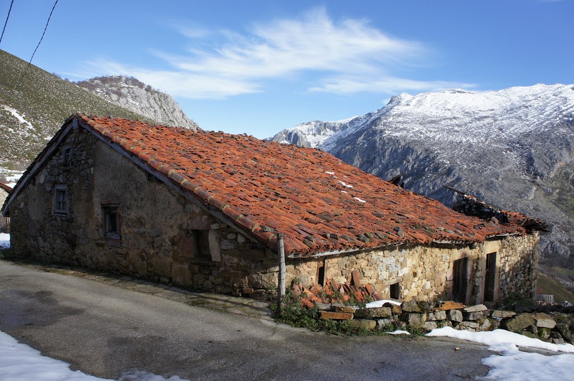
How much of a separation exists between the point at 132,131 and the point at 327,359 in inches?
297

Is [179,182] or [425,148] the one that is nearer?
[179,182]

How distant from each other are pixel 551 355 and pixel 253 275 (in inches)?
176

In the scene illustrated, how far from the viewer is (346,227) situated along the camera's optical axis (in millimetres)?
7543

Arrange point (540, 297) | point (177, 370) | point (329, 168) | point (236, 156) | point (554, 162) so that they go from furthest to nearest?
1. point (554, 162)
2. point (540, 297)
3. point (329, 168)
4. point (236, 156)
5. point (177, 370)

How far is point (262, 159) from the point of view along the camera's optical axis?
1091cm

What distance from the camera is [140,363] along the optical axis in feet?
14.1

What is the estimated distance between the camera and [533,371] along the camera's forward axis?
4.68 meters

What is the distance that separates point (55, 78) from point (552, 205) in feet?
175

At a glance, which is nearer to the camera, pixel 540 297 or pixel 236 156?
pixel 236 156

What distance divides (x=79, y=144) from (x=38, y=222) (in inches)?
114

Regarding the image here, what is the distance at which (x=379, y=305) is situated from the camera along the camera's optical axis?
21.6ft

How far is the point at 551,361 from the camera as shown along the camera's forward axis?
5.12m

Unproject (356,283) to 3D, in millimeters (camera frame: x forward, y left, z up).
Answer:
(7320, -1292, -1718)

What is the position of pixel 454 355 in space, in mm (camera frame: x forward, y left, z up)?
(5090, -2154, -2125)

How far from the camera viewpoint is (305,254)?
618cm

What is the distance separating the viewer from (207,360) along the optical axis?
4.40 m

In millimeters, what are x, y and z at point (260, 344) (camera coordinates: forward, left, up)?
(4941, 333, -1923)

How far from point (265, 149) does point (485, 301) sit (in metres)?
7.75

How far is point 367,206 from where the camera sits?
9602mm

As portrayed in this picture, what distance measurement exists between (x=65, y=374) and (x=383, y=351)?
3.55 m

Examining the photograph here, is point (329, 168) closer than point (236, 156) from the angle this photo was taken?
No

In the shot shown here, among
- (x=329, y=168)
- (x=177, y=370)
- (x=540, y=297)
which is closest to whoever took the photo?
(x=177, y=370)
